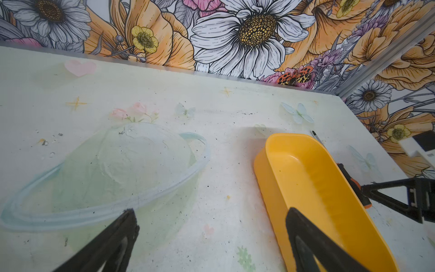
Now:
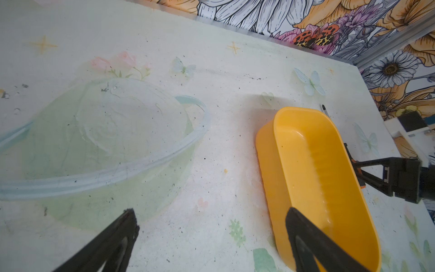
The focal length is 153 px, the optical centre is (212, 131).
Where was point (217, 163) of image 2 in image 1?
[220, 190]
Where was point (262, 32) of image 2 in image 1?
[249, 78]
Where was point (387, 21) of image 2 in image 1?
[351, 59]
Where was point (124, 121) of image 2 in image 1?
[137, 157]
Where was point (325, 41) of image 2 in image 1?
[305, 78]
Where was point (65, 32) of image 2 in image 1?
[93, 92]
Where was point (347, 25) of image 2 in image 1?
[319, 65]
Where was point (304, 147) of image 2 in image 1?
[302, 170]
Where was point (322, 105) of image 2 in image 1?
[312, 131]
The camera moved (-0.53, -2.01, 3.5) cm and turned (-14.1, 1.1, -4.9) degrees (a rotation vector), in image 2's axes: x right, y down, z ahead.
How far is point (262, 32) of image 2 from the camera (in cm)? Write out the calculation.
Same point in image 1: (249, 78)
Lens distortion: small, but non-square pixels can throw off triangulation
Depth ≈ 44.8 cm
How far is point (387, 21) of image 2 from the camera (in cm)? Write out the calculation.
Same point in image 1: (351, 59)
Lens distortion: small, but non-square pixels can throw off triangulation
Depth ≈ 48.1 cm
